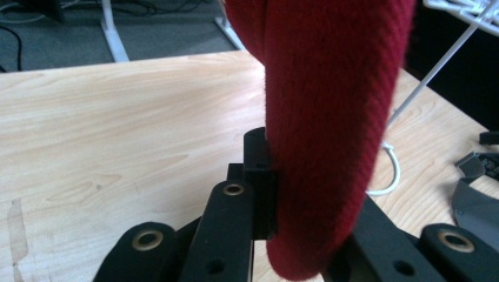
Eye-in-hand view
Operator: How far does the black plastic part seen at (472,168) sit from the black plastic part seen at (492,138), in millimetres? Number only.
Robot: 137
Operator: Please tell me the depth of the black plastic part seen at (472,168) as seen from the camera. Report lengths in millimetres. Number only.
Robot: 373
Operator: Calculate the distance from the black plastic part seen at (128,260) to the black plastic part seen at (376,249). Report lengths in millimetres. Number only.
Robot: 62
